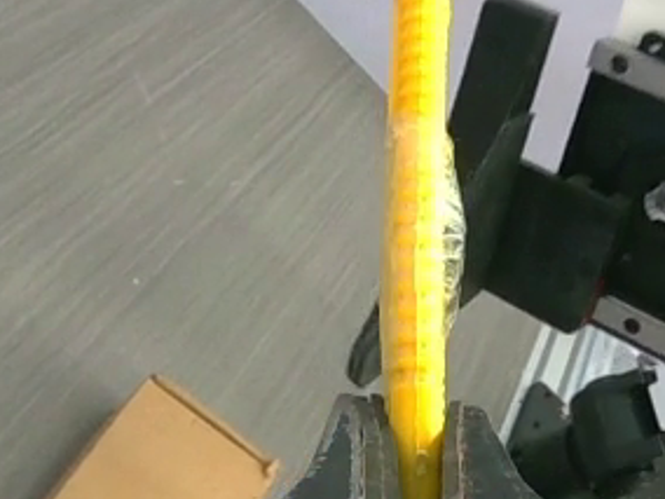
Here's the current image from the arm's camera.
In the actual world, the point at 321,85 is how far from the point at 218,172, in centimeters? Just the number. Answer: 17.6
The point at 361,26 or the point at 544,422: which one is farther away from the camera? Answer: point at 361,26
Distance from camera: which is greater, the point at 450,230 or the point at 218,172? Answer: point at 218,172
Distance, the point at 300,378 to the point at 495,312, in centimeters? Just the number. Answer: 24.5
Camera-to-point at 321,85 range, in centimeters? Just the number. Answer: 83.4
